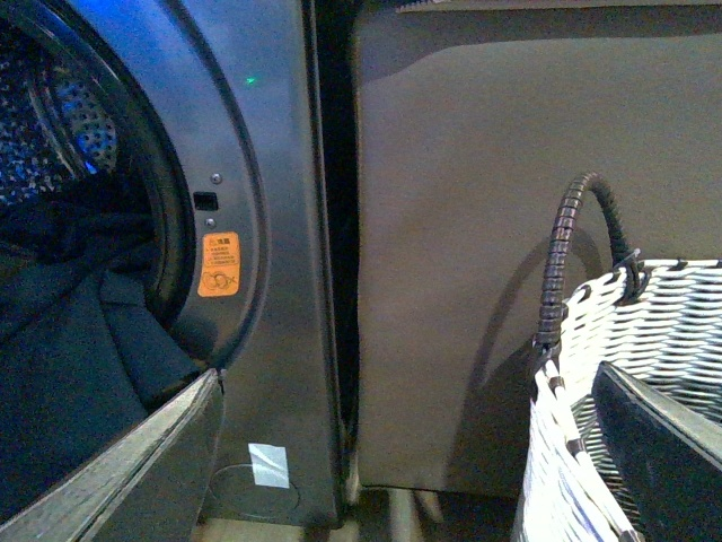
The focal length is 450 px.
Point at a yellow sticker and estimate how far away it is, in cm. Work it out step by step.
Location: (221, 247)
Edges: (204, 263), (240, 266)
Size in the image = √((240 − 204)² + (266 − 263)²) = 36 px
Real size ≈ 3.2 cm
Distance = focal length × real size / size in the image = 450 × 3.2 / 36 = 40.0 cm
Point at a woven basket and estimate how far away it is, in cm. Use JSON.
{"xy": [648, 316], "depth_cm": 35.6}
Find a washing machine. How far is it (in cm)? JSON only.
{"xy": [199, 89], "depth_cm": 30.9}
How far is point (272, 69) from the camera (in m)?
0.294
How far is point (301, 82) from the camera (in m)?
0.297
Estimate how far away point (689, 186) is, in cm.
31.6
